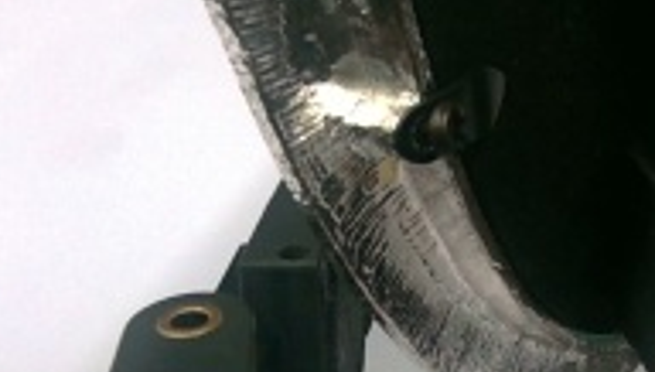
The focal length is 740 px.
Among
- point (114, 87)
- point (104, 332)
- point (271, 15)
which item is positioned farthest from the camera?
point (114, 87)

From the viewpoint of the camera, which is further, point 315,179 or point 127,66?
point 127,66

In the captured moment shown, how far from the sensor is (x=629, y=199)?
0.307 ft

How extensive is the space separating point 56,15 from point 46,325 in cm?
13.9

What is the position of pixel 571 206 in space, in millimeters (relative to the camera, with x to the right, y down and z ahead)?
(30, 2, 88)

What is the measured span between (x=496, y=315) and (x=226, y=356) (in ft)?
0.108

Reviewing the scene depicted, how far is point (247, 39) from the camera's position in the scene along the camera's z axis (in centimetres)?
6.9

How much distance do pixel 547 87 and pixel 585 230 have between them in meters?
0.020

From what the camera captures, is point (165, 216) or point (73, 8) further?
point (73, 8)

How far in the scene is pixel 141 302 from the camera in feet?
0.619

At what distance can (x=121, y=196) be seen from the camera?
21.6cm

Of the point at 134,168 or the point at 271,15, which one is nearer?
the point at 271,15

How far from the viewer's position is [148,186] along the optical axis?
217mm

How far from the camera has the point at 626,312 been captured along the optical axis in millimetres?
94

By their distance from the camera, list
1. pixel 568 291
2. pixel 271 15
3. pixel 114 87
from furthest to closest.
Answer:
pixel 114 87
pixel 568 291
pixel 271 15

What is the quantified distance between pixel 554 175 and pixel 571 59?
1.4cm

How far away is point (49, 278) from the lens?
0.661 feet

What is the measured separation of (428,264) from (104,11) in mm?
233

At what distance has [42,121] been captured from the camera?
0.813 ft

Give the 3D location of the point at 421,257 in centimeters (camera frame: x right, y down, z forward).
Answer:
(1.0, 0.8, 7.9)

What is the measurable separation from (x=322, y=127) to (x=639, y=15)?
4.5 cm

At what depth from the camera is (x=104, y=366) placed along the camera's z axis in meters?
0.178

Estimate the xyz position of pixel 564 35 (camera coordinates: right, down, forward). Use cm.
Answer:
(2.7, -1.7, 8.3)
